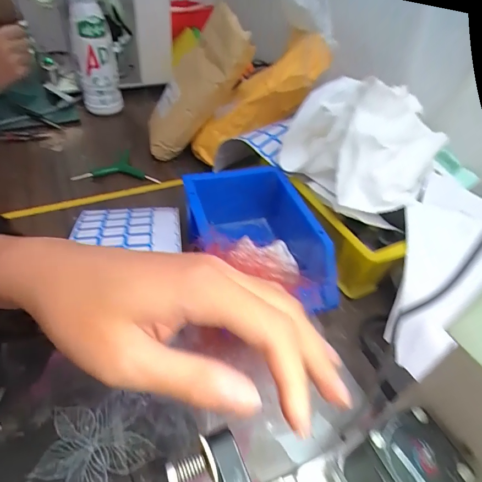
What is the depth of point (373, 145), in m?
0.32
